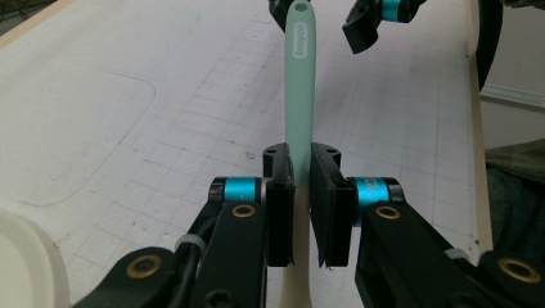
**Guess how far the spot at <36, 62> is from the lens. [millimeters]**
308 mm

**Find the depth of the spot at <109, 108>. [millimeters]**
259 mm

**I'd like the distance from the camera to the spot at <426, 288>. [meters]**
0.05 m

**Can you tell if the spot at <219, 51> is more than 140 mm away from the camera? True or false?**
true

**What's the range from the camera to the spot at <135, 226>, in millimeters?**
190 mm

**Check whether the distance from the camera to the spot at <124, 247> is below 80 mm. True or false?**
false

